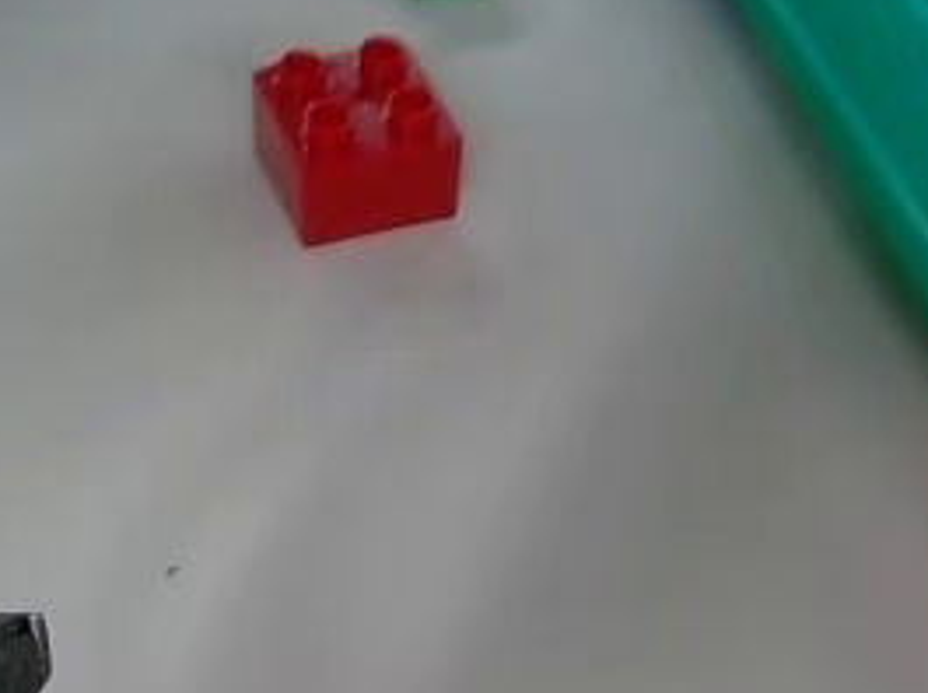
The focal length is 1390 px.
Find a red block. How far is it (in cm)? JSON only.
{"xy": [355, 138], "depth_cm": 25.6}
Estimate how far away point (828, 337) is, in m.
0.27
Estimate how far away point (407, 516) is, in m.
0.24
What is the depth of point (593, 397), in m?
0.26
